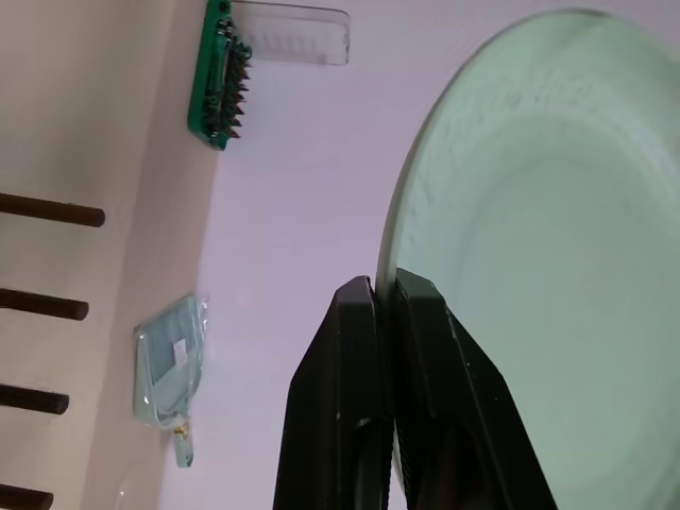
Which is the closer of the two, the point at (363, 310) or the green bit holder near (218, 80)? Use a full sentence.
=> Between the point at (363, 310) and the green bit holder near (218, 80), the one more in the foreground is the point at (363, 310).
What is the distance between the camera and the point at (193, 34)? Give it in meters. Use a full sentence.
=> Along the camera's viewing axis, the point at (193, 34) is 0.429m out.
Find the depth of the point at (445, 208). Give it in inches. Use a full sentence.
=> From where the picture was taken, the point at (445, 208) is about 4.7in away.
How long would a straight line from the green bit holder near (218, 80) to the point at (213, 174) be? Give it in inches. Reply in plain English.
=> Straight-line distance, the green bit holder near (218, 80) to the point at (213, 174): 5.3in.
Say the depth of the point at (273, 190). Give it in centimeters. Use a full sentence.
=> The distance between the lens and the point at (273, 190) is 56.5cm.
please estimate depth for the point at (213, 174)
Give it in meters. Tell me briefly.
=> The depth of the point at (213, 174) is 0.560m.
